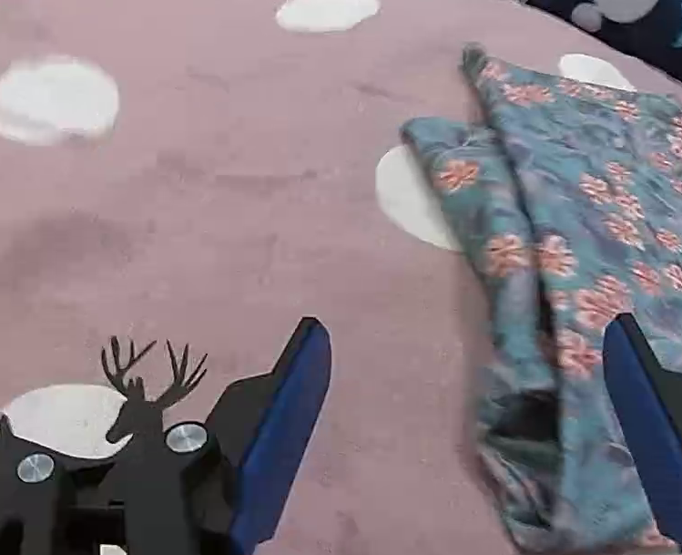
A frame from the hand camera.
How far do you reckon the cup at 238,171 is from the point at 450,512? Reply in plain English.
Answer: No cup in view, so I can't say.
